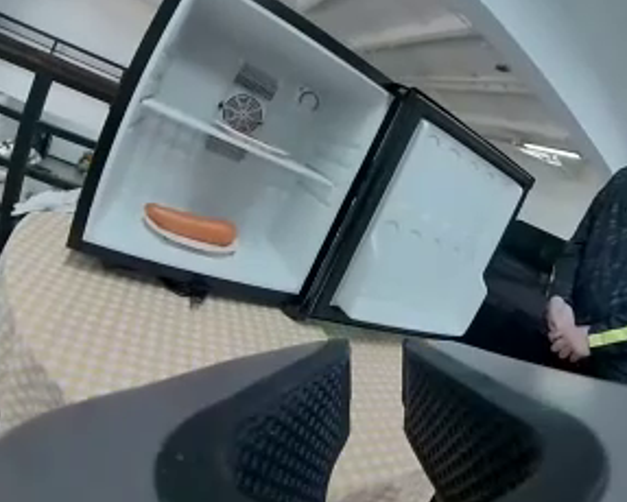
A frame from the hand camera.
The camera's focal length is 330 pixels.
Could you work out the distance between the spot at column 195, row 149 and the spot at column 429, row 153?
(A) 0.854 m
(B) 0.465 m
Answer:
B
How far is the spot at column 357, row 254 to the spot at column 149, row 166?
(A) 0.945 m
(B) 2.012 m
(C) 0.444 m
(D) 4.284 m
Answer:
C
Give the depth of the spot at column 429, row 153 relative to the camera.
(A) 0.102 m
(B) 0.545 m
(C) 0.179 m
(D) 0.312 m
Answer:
B
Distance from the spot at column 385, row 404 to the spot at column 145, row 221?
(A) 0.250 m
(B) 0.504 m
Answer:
B
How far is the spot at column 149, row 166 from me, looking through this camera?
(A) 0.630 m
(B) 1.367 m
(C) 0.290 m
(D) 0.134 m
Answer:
A
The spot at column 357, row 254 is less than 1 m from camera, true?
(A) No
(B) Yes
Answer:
B
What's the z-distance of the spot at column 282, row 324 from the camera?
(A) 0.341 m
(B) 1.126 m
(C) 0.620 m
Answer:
C
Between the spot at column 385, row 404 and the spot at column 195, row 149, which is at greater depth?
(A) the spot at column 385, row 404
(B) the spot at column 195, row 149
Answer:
B
